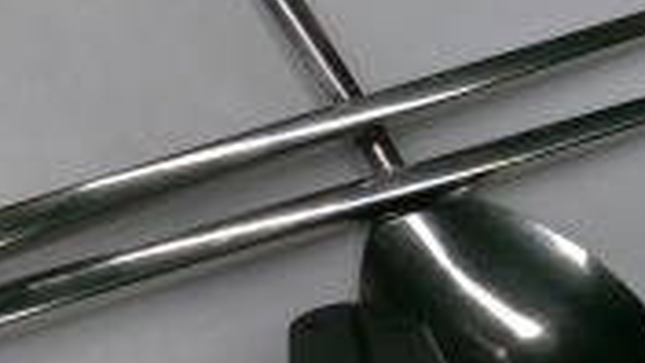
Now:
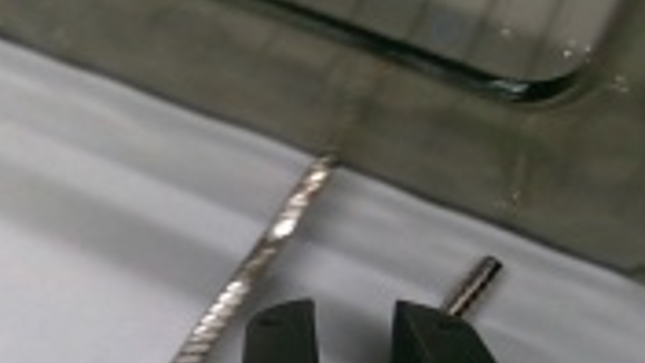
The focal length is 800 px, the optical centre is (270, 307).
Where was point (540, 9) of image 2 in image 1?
out of view
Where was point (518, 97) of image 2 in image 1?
out of view
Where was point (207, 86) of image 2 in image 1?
out of view
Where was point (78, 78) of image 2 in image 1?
out of view
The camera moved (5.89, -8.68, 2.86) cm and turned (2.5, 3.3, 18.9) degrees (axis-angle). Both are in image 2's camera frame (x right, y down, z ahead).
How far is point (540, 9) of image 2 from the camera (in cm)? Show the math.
In image 1: out of view, so can't triangulate
Estimated depth ≈ 12.5 cm
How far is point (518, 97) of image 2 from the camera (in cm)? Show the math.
In image 1: out of view, so can't triangulate
Estimated depth ≈ 9.4 cm
